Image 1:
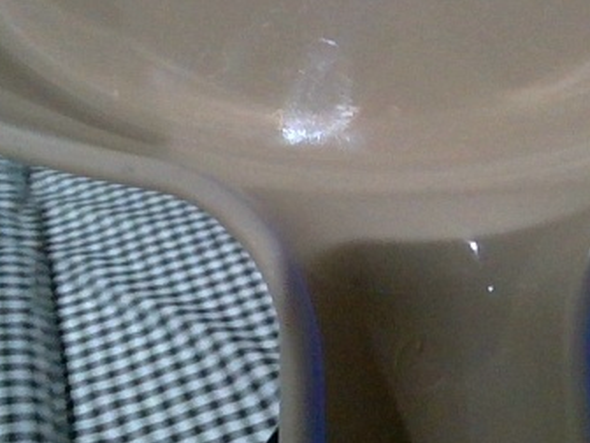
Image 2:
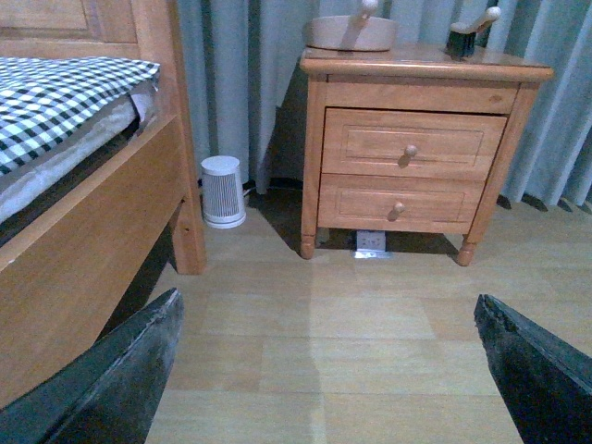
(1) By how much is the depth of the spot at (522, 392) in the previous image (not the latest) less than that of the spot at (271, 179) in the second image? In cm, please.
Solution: 122.5 cm
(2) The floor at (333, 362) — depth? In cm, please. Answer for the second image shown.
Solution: ~70.7 cm
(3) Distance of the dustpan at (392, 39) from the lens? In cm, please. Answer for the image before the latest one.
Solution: ~13.8 cm
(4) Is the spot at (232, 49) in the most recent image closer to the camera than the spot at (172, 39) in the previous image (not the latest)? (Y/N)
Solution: N
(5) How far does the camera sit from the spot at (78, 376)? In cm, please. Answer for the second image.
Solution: ~6.7 cm
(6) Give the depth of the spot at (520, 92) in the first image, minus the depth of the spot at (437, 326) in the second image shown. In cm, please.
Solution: -65.2 cm
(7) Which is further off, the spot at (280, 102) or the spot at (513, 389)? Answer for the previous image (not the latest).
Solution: the spot at (280, 102)
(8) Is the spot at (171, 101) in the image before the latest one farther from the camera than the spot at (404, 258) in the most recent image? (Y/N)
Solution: N
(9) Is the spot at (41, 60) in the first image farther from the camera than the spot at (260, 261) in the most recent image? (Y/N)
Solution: N
